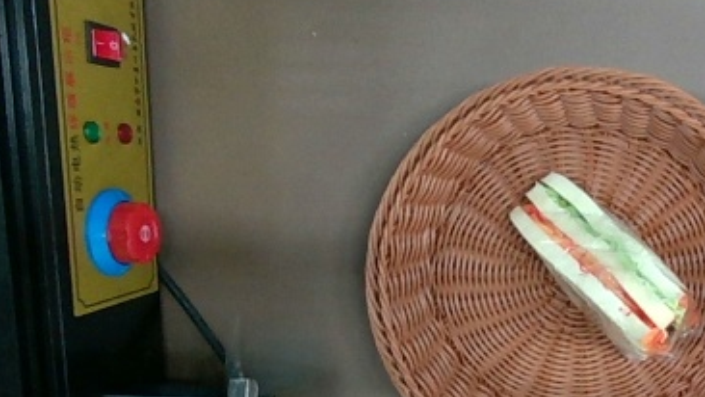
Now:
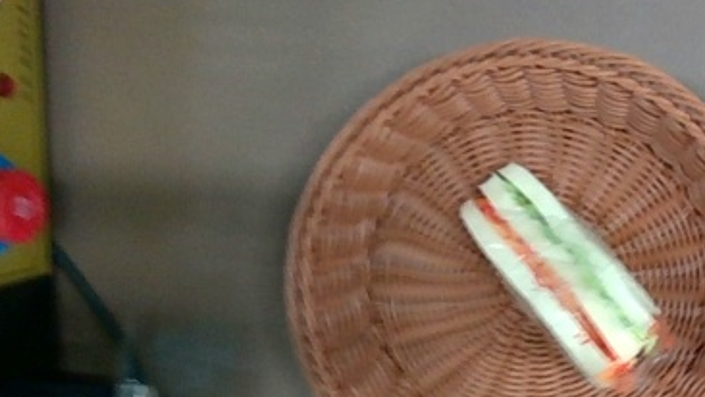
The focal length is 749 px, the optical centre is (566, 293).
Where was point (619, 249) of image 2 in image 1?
[647, 241]
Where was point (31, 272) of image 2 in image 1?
[148, 290]
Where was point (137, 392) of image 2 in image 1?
[247, 384]
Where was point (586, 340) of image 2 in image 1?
[628, 312]
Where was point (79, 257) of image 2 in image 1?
[181, 279]
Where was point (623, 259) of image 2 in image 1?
[652, 247]
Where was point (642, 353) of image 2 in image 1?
[674, 324]
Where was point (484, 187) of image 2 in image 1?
[530, 194]
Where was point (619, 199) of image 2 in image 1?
[644, 198]
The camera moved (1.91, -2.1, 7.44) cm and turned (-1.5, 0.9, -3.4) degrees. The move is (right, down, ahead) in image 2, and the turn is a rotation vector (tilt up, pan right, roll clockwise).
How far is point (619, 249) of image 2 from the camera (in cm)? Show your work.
In image 1: (647, 241)
Lens distortion: small
Corrected for the turn = (647, 241) rotated by (1.5, -0.9, 3.4) degrees = (639, 226)
Shift in y = 226 - 249 = -23 px
Pixels from centre = 226 - 293 = -67 px
Depth = (focal length * move down - pixels from centre * move ahead) / shift = (749 * (-2.1) - (-67) * 7.44) / (-23) = (-1572.9 - (-498.48)) / (-23) = -1074.42 / (-23) = 46.7 cm
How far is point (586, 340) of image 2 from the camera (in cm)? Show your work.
In image 1: (628, 312)
Lens distortion: small
Corrected for the turn = (628, 312) rotated by (1.5, -0.9, 3.4) degrees = (616, 296)
Shift in y = 296 - 340 = -44 px
Pixels from centre = 296 - 293 = 3 px
Depth = (focal length * move down - pixels from centre * move ahead) / shift = (749 * (-2.1) - 3 * 7.44) / (-44) = (-1572.9 - 22.32) / (-44) = -1595.22 / (-44) = 36.3 cm
